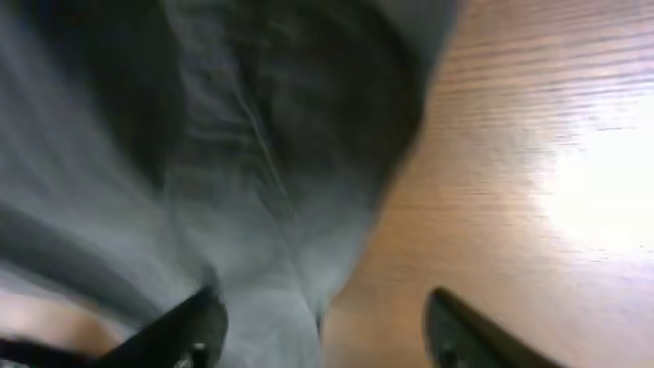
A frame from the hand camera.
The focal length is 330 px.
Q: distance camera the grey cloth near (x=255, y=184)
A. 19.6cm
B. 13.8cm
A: B. 13.8cm
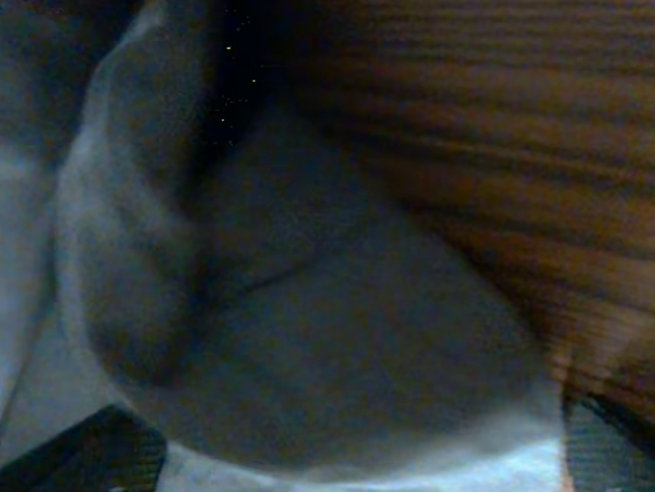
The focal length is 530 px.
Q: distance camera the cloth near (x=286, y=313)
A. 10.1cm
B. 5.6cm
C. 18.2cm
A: A. 10.1cm
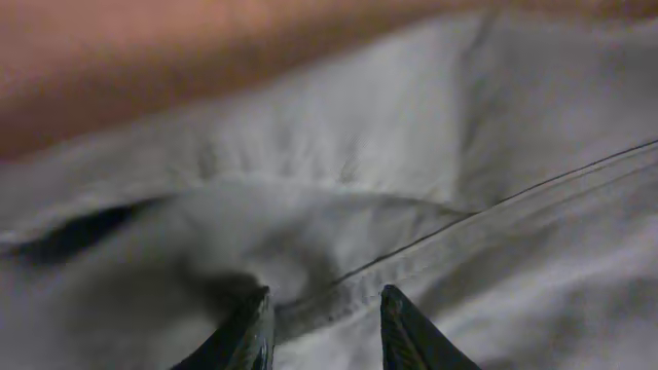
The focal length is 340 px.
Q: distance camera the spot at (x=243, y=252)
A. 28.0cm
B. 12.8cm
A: B. 12.8cm
